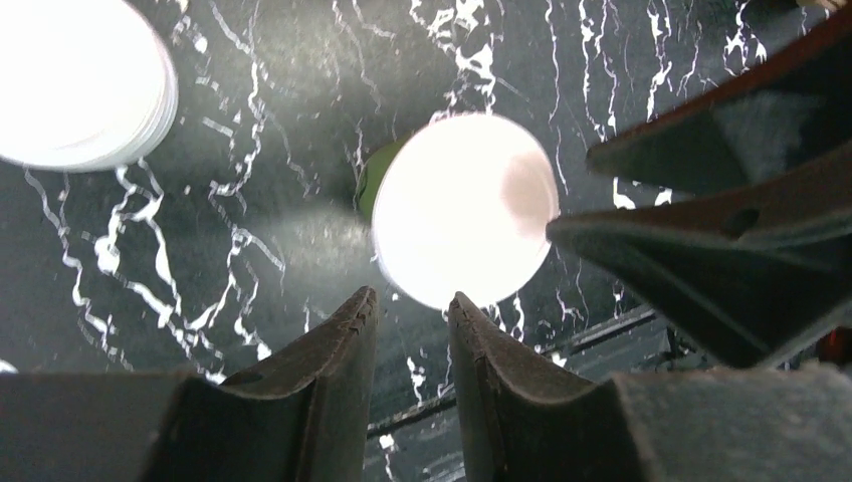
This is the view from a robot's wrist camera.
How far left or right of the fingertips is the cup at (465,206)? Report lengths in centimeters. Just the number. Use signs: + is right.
2.2
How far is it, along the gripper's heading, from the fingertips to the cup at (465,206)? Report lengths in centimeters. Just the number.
4.8
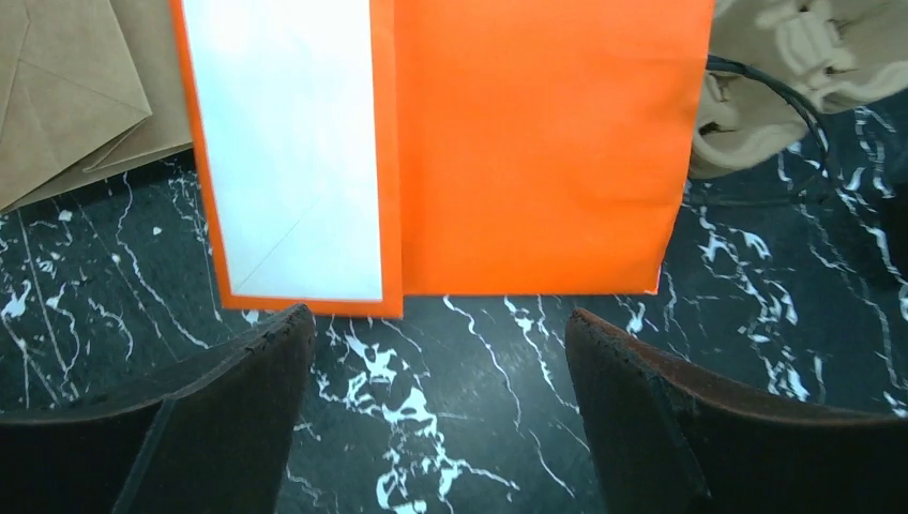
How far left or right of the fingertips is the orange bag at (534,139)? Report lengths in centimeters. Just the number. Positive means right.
5.1
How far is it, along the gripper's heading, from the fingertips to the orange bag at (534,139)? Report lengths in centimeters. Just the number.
13.0
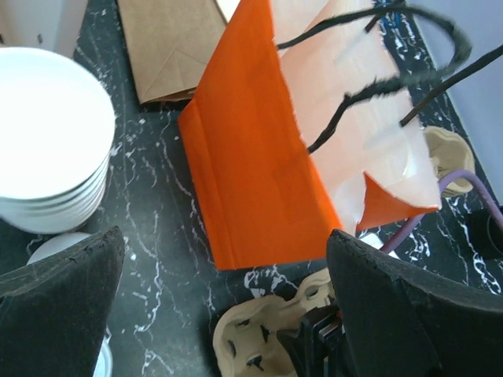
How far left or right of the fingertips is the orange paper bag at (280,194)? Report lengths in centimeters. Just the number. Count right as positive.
4.3
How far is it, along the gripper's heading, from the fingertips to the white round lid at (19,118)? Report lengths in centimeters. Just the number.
6.3
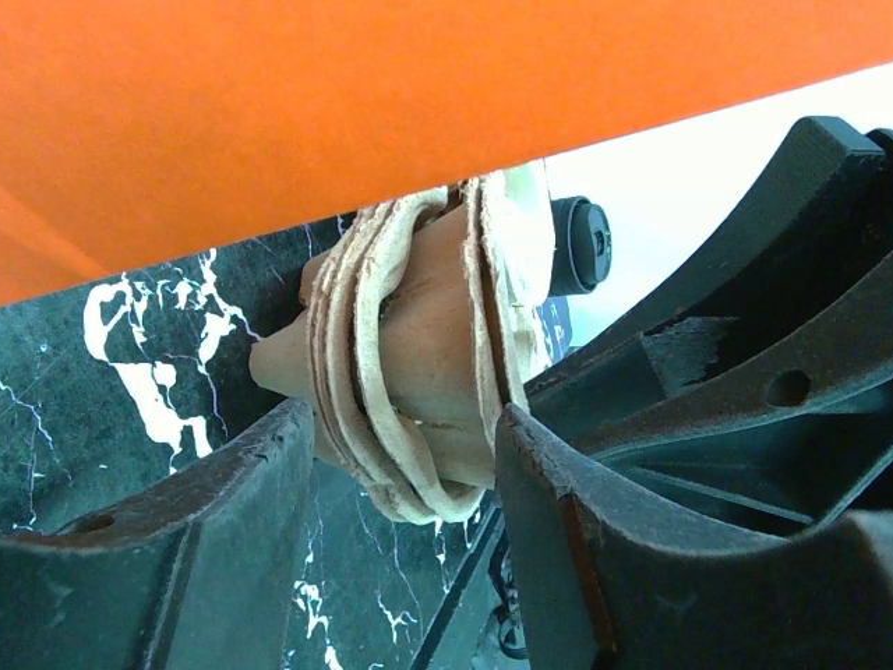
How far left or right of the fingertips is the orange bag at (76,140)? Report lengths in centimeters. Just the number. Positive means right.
-3.8
